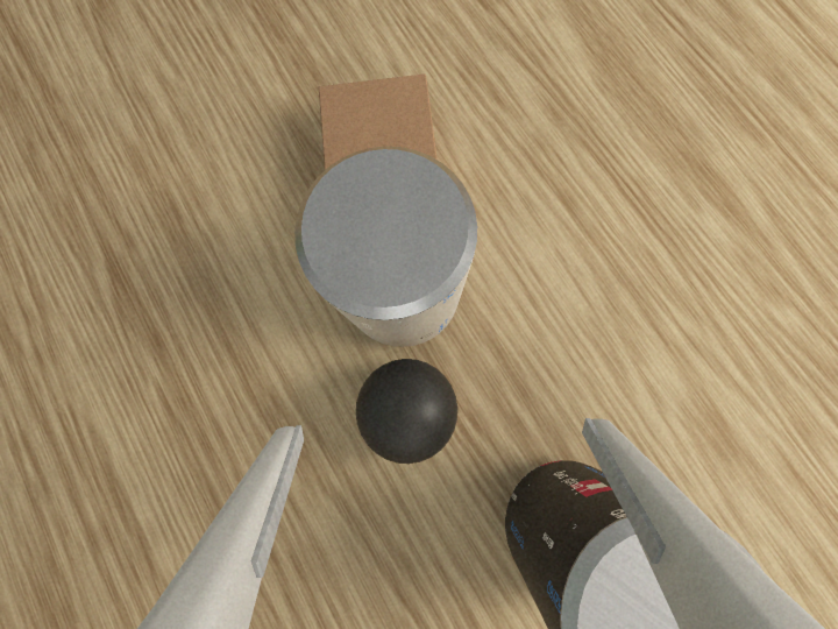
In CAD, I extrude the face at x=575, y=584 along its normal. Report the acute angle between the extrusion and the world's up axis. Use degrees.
45°
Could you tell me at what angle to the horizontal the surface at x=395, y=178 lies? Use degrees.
0°
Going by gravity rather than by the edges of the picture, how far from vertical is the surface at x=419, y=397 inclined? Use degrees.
68°
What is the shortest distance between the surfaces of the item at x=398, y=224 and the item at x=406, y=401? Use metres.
0.010 m
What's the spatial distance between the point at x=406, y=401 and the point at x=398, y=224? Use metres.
0.088 m
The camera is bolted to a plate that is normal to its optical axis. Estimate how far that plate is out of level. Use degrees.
11°
